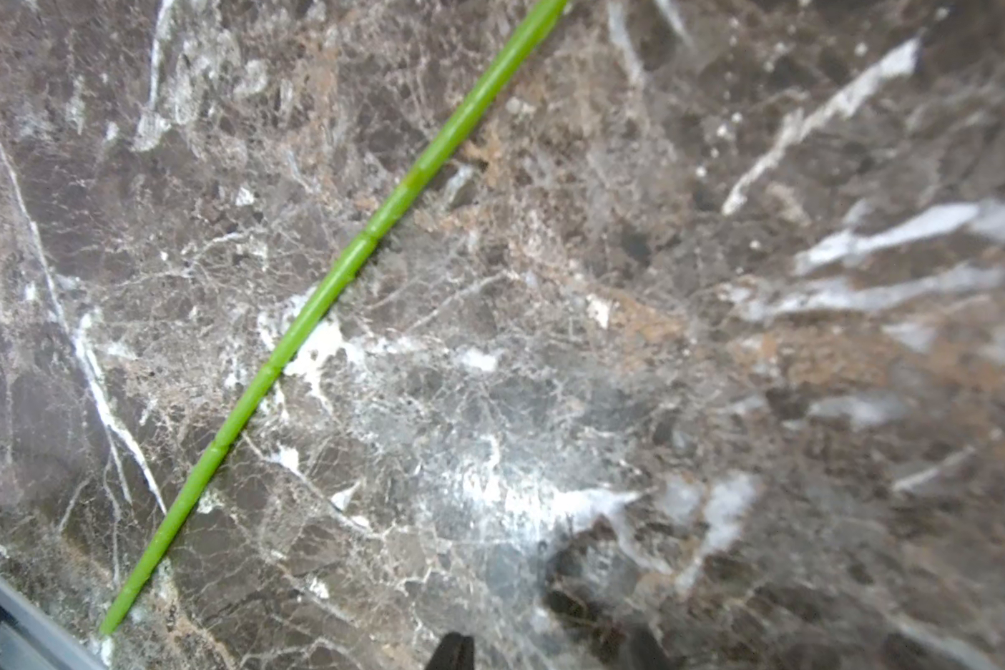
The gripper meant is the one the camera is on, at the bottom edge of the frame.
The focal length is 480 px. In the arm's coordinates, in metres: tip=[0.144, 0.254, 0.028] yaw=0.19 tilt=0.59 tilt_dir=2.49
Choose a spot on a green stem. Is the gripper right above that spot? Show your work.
Green stem: at (546, 11)
Going straight down, the gripper lands at: (577, 612)
Gap right in the image: about -0.005 m
Gap up in the image: about 0.124 m
Image right, in the arm's axes = (cos(yaw), sin(yaw)) = (cos(0.19), sin(0.19)) = (0.982, 0.189)
Image up, in the arm's axes = (-sin(yaw), cos(yaw)) = (-0.189, 0.982)
Move = gap right * image right + gap up * image up = -0.005 * (0.982, 0.189) + 0.124 * (-0.189, 0.982) = (-0.028, 0.121) m
New position = tip + move = (0.144, 0.254) + (-0.028, 0.121) = (0.116, 0.375) m
Distance to move = sqrt((-0.028)^2 + 0.121^2) = 0.124 m
Lined up (within 0.02 m)? 0.124 >= 0.02, so no
